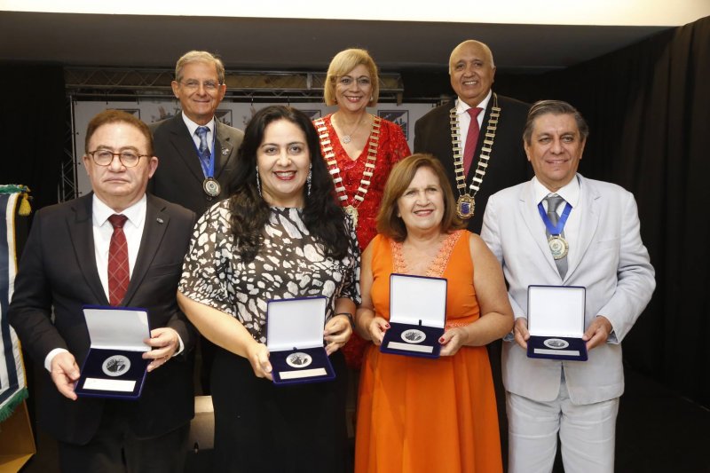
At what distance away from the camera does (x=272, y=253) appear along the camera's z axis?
1.98 meters

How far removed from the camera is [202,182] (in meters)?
2.94

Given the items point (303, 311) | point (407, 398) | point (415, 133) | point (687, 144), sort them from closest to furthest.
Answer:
point (303, 311) < point (407, 398) < point (415, 133) < point (687, 144)

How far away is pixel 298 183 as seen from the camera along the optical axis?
2035 millimetres

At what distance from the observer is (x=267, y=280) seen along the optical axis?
1.95 metres

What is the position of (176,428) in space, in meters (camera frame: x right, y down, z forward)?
(-0.58, 0.62, 1.98)

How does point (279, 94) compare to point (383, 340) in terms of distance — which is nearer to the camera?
point (383, 340)

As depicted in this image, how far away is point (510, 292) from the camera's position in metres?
2.35

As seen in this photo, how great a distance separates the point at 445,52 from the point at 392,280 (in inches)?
190

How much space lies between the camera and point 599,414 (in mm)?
2221

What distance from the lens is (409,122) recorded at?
23.2ft

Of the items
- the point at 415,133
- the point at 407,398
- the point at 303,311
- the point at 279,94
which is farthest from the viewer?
the point at 279,94

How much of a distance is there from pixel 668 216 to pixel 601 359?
3.16 m

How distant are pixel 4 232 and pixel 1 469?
141 centimetres

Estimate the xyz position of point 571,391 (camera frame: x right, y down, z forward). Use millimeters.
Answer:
(786, 565, 2215)

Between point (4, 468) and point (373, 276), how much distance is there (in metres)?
2.49

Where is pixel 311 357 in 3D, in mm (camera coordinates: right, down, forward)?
(-132, 370, 1869)

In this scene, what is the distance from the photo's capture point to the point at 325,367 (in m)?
1.83

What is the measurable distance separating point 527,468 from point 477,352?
1.58 ft

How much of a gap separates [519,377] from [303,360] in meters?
0.90

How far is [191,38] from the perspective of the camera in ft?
17.8

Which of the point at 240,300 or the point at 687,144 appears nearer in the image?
the point at 240,300
